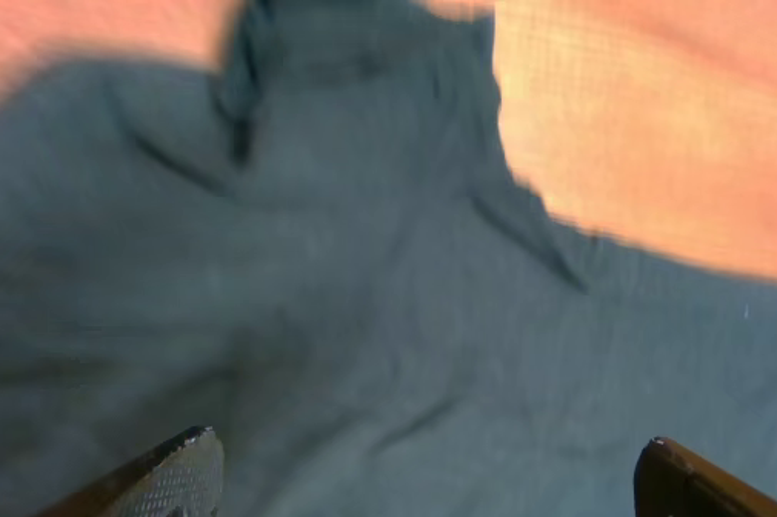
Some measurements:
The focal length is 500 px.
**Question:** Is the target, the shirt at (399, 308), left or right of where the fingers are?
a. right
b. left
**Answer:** b

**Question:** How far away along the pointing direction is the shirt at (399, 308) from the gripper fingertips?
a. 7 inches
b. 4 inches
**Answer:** a

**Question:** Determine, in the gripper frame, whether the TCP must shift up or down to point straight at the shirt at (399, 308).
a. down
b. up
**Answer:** a

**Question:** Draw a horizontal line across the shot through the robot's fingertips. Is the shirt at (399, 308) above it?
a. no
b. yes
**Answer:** b

